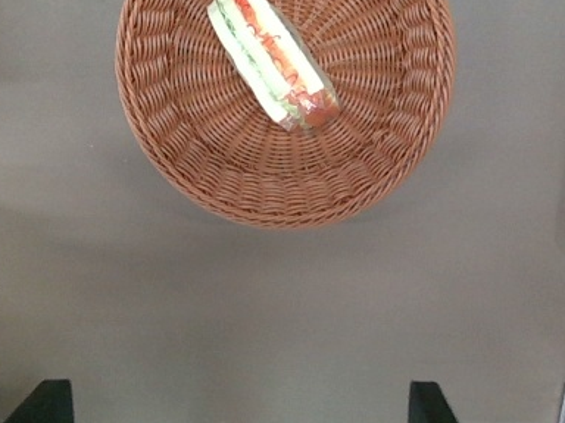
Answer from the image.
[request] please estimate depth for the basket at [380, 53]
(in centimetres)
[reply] ~52.7 cm
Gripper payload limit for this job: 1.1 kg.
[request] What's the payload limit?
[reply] 1.1 kg
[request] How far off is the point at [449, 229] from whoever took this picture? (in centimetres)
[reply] ~59.7 cm
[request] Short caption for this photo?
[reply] Wrapped sandwich in a wicker basket
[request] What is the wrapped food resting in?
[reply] It is resting in the round wicker basket.
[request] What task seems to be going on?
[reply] Picking or placing packaged food
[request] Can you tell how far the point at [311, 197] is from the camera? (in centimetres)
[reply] ~55.1 cm
